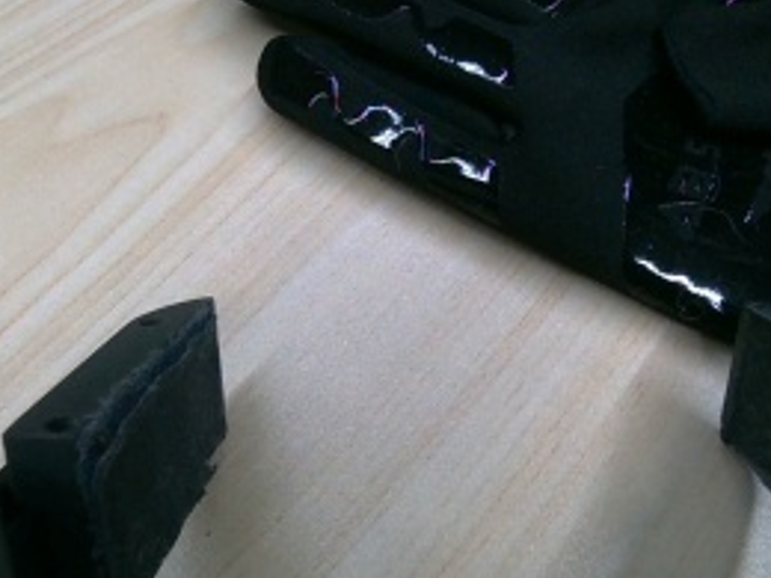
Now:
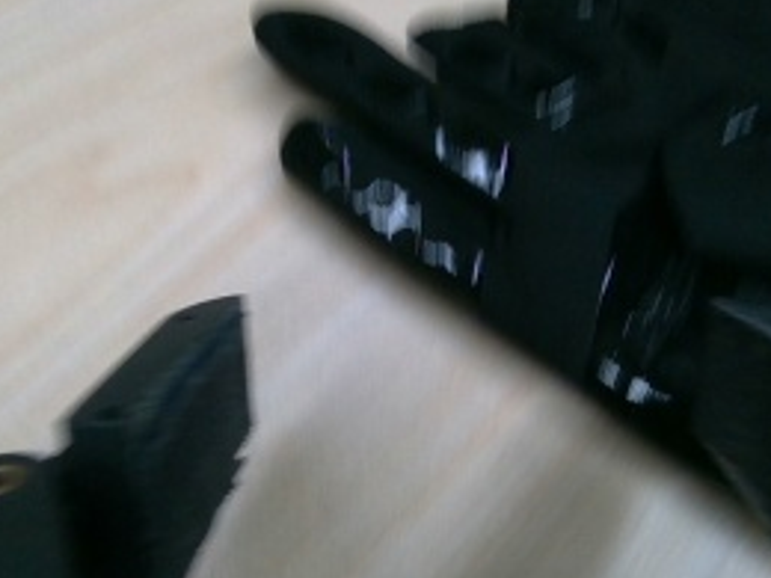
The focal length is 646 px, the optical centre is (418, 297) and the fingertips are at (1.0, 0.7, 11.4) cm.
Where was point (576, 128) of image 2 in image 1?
[572, 23]
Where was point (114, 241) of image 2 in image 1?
[82, 193]
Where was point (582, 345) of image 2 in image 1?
[614, 247]
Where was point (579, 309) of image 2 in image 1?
[605, 209]
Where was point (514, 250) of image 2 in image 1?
[526, 157]
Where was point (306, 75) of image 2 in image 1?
[276, 4]
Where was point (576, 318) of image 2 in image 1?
[603, 219]
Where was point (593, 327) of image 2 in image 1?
[623, 227]
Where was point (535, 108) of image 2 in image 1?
[525, 8]
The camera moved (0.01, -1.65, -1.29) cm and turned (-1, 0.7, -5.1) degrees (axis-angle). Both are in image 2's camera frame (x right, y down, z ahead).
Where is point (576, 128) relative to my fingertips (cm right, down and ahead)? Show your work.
In image 1: (572, 23)
Lens distortion: small
Corrected for the turn = (572, 23) rotated by (1, -0.7, 5.1) degrees = (589, 25)
Parallax in y = 25 - 128 = -103 px
Pixels from centre = 25 - 297 = -272 px
Depth = (focal length * move down - pixels from centre * move ahead) / parallax = (646 * (-1.65) - (-272) * (-1.29)) / (-103) = (-1065.9 - 350.88) / (-103) = -1416.78 / (-103) = 13.8 cm
Right of the camera = (x - centre x) * depth / focal length = (576 - 418) * 13.8 / 646 = 3.4 cm
Down from the camera = (y - centre y) * depth / focal length = (128 - 297) * 13.8 / 646 = -3.6 cm
Offset = (right, down, depth) - fingertips = (3.4, -3.6, 13.8) - (1.0, 0.7, 11.4) = (2.4, -4.3, 2.4) cm
Between the fingers? no
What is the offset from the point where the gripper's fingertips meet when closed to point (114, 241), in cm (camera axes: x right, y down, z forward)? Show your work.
In image 1: (82, 193)
Lens distortion: small
Corrected for the turn = (82, 193) rotated by (1, -0.7, 5.1) degrees = (82, 151)
Parallax in y = 151 - 241 = -90 px
Pixels from centre = 151 - 297 = -146 px
Depth = (focal length * move down - pixels from centre * move ahead) / parallax = (646 * (-1.65) - (-146) * (-1.29)) / (-90) = (-1065.9 - 188.34) / (-90) = -1254.24 / (-90) = 13.9 cm
Right of the camera = (x - centre x) * depth / focal length = (114 - 418) * 13.9 / 646 = -6.5 cm
Down from the camera = (y - centre y) * depth / focal length = (241 - 297) * 13.9 / 646 = -1.2 cm
Offset = (right, down, depth) - fingertips = (-6.5, -1.2, 13.9) - (1.0, 0.7, 11.4) = (-7.5, -1.9, 2.5) cm
Between the fingers? no
